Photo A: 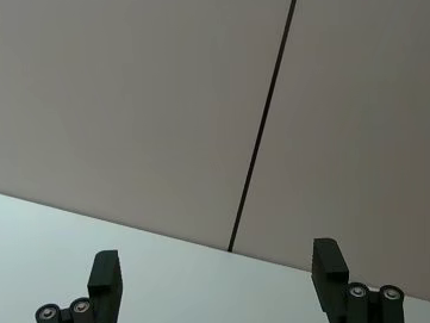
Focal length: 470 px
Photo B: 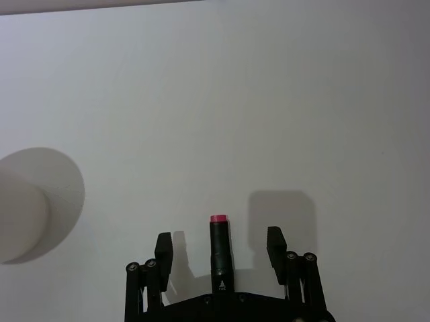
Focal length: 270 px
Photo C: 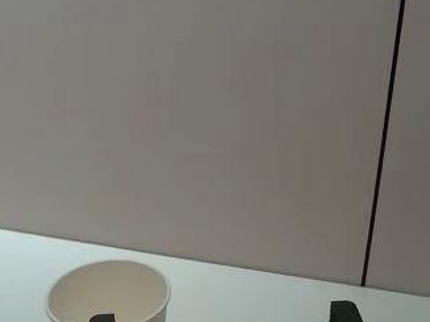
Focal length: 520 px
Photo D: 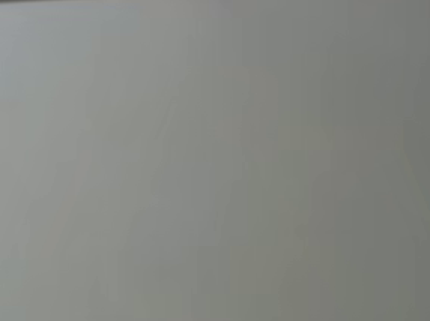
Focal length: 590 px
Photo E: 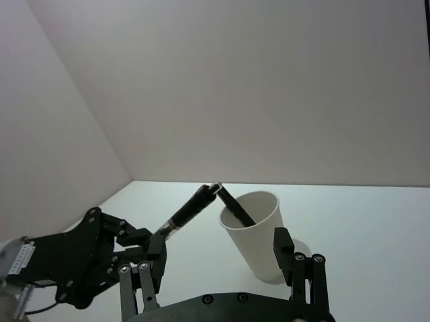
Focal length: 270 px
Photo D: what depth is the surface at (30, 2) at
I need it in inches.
12.2 inches

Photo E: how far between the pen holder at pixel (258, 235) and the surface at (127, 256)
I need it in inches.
6.8 inches

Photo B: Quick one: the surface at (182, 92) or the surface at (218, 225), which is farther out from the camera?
the surface at (182, 92)

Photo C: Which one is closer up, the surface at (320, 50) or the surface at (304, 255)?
the surface at (320, 50)

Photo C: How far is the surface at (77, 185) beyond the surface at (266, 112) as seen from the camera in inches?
4.3 inches

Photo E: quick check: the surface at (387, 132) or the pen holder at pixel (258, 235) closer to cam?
the pen holder at pixel (258, 235)

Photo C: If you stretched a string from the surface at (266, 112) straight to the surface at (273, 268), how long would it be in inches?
7.4 inches

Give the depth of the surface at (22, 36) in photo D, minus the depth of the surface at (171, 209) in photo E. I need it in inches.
-16.1 inches

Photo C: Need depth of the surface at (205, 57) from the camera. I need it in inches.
20.5 inches

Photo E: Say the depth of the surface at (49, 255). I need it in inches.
10.1 inches

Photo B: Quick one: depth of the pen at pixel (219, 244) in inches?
7.8 inches

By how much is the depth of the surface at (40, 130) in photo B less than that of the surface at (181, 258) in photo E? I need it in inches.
10.8 inches

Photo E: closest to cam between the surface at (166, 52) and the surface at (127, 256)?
the surface at (127, 256)

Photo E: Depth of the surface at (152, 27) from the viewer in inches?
23.3 inches

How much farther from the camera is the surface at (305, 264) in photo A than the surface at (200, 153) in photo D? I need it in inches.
9.3 inches

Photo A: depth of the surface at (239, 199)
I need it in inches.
18.9 inches

